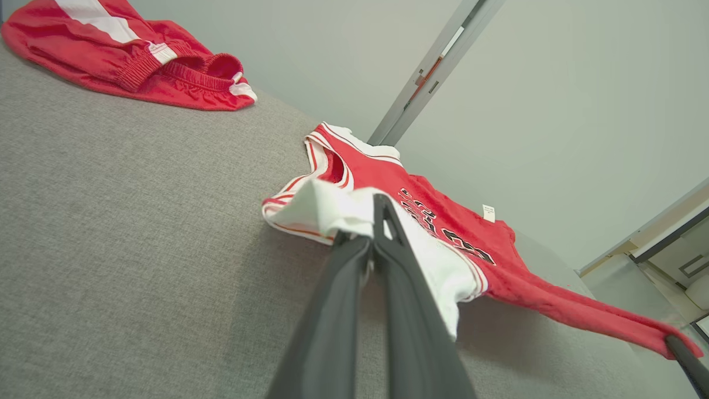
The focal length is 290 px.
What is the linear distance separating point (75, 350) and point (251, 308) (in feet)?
0.307

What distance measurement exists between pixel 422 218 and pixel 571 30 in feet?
2.224

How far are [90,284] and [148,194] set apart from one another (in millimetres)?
75

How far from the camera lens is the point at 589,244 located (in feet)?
3.446

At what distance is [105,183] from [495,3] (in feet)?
2.589

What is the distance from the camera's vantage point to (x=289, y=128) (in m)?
0.397

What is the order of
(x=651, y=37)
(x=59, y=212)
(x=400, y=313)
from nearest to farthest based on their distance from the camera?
(x=400, y=313) < (x=59, y=212) < (x=651, y=37)

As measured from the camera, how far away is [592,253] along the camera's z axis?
1079 millimetres

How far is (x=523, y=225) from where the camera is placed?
99.6cm

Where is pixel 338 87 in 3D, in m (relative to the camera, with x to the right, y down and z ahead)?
(-0.042, -0.294, 0.735)

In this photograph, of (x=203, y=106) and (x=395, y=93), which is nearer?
(x=203, y=106)

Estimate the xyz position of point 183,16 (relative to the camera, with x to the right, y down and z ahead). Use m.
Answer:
(-0.403, -0.431, 0.645)

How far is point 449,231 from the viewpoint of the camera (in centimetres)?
39.0

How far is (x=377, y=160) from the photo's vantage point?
0.432 metres

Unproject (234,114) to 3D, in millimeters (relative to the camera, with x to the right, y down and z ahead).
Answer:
(-148, -106, 349)

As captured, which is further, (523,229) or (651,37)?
(523,229)

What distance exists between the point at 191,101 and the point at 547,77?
81.9 cm

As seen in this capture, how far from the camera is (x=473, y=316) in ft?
1.036

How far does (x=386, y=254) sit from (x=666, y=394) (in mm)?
761

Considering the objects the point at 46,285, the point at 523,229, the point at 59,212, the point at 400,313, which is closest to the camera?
the point at 400,313

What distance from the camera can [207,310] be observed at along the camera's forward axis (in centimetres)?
18.9

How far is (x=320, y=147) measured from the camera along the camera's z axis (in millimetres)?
384

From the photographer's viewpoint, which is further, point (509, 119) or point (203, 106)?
point (509, 119)
